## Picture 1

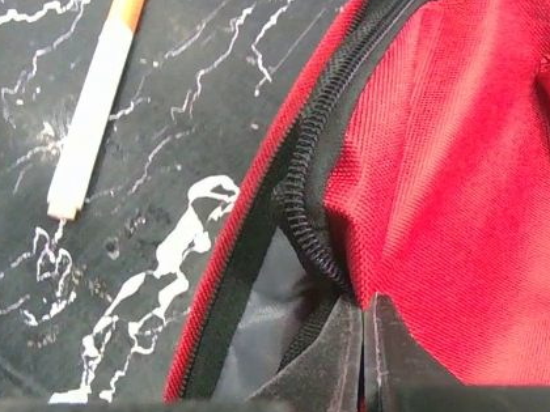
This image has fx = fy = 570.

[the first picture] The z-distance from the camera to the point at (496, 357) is 18.5 cm.
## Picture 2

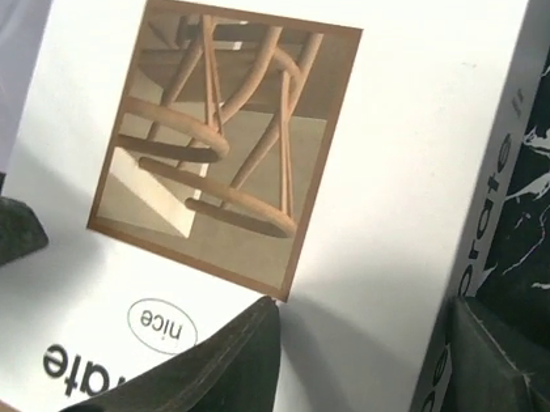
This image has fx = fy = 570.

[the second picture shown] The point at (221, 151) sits 16.8 cm from the camera.
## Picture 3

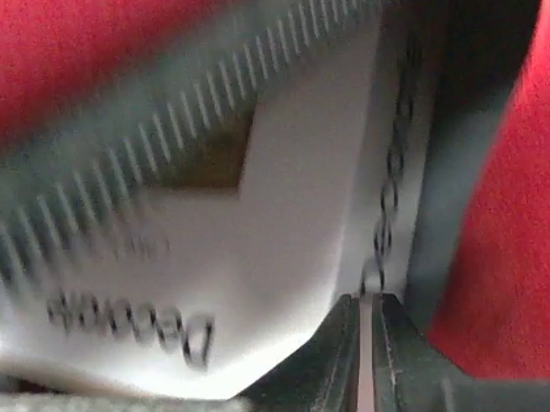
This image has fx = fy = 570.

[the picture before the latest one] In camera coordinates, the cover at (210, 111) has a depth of 17.1 cm.
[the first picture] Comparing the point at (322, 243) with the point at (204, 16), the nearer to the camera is the point at (322, 243).
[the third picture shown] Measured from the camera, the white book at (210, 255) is 18.0 cm away.
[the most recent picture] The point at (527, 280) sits 11.0 cm from the camera.
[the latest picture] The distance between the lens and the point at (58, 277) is 21.8 cm.
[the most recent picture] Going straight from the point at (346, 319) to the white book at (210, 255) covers 7.0 cm.
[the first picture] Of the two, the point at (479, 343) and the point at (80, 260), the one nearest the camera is the point at (479, 343).
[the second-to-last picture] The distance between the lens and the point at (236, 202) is 16.3 cm.
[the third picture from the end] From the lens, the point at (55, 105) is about 26.9 cm away.
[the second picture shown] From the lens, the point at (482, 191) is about 13.8 cm away.
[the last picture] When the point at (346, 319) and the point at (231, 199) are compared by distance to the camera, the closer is the point at (346, 319).
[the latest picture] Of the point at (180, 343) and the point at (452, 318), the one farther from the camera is the point at (180, 343).
